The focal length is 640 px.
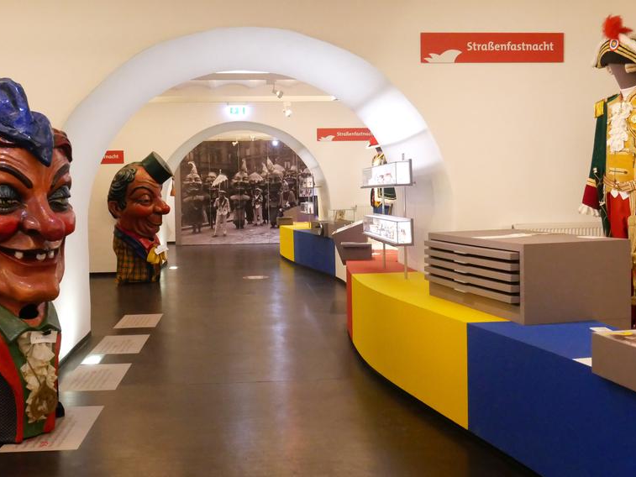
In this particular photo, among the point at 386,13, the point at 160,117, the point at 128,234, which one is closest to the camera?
the point at 386,13

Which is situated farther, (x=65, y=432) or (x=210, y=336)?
(x=210, y=336)

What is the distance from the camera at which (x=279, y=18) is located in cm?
458

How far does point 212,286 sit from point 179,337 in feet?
10.7

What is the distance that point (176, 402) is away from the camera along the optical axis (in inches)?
160

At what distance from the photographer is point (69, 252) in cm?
508

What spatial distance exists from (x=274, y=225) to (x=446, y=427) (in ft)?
49.9

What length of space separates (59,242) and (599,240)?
2.85 meters

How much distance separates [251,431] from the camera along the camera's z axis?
3542mm

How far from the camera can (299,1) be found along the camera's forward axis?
4586 millimetres

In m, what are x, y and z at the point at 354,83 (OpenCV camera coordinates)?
(0.31, -1.30, 5.35)

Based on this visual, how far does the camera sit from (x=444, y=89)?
4.71m

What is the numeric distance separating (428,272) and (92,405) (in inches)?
90.4

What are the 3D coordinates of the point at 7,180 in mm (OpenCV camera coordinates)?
(-1511, -285, 3110)

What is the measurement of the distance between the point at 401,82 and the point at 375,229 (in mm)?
1422

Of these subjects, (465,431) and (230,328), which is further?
(230,328)

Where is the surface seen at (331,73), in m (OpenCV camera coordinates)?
(0.11, -1.39, 5.38)

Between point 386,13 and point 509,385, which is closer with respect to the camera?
point 509,385

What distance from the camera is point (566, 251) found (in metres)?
3.19

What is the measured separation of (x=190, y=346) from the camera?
5.55 m

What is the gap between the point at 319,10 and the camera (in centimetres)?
460

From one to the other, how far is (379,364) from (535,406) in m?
1.76

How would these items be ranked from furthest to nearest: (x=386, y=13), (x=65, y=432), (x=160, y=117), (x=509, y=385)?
(x=160, y=117) > (x=386, y=13) > (x=65, y=432) > (x=509, y=385)
